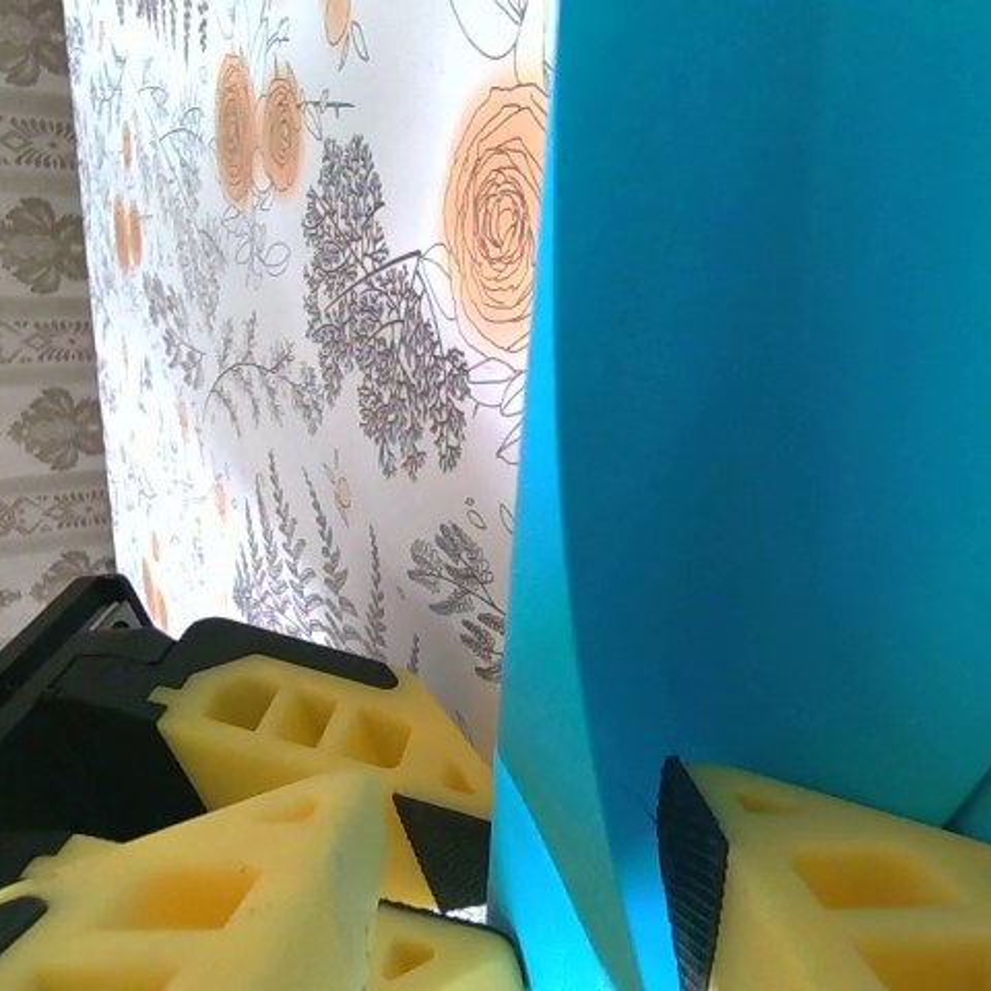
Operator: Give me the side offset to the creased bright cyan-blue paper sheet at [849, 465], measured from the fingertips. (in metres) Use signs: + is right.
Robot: +0.029
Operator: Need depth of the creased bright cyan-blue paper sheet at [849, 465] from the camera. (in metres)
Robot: 0.074
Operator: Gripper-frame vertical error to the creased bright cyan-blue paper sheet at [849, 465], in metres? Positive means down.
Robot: -0.043
